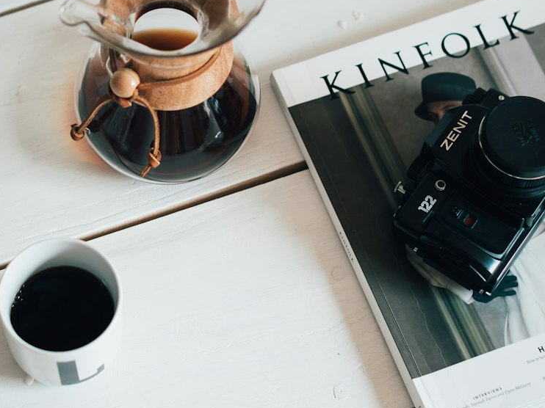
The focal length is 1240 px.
Measured point to point, the leather cord tie seen at (134, 95) and the chemex coffee maker seen at (165, 26) are 74 mm apart.
From the viewpoint of this photo, the chemex coffee maker seen at (165, 26) is 859 mm away.
Of the two, the spot at (62, 44) and the white ceramic mug seen at (74, 357), the farther is the spot at (62, 44).
Measured from the camera, the leather cord tie seen at (134, 95) is 802 mm away.
The camera is separated from the spot at (195, 274) by 869 mm.
The spot at (527, 74) lies at roughly 923 mm from the camera.
